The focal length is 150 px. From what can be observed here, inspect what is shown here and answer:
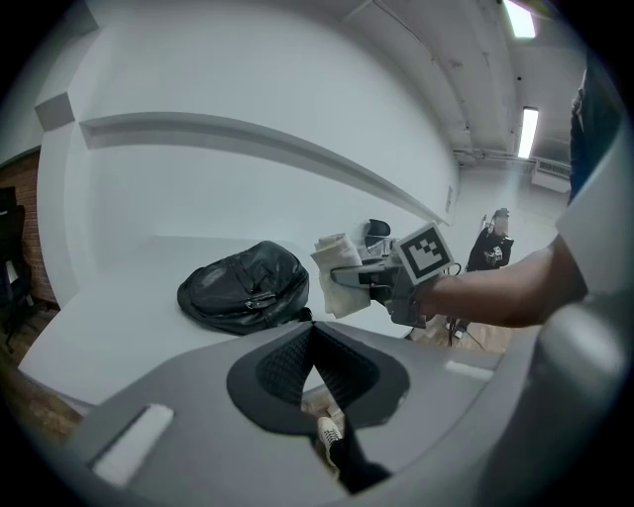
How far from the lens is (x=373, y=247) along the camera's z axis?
53.71 inches

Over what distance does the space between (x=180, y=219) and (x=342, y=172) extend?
4.177ft

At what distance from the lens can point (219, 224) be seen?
2.888 ft

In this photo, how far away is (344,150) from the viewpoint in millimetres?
996

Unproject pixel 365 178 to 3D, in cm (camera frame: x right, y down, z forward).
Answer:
(47.5, -72.7, 134.5)

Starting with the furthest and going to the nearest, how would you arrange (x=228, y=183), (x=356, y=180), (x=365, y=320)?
(x=356, y=180), (x=228, y=183), (x=365, y=320)

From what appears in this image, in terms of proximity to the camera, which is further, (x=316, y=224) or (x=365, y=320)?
(x=316, y=224)

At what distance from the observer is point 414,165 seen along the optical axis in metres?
1.504

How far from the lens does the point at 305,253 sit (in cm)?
94.0

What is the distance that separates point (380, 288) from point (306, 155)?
3.670ft

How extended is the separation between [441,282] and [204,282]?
508 mm

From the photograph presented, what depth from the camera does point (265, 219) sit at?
103.1 centimetres

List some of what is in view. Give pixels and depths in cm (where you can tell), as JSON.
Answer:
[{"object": "backpack", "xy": [243, 288], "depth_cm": 33.9}, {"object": "shoe", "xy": [329, 435]}]

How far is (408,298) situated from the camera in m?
0.189

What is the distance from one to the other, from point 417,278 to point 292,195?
3.455 ft

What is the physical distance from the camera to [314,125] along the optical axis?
827 mm

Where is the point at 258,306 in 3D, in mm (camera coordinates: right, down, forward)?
(-122, 112, 289)

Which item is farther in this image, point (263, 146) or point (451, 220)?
point (451, 220)
